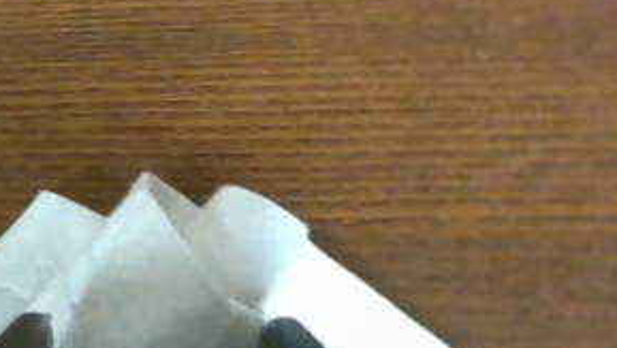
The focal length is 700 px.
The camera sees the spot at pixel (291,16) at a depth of 6.0in.
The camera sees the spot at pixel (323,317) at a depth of 5.0in.
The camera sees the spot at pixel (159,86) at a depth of 5.7in.
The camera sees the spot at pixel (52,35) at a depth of 5.8in.
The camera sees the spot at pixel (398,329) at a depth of 5.1in.
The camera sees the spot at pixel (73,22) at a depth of 5.8in.
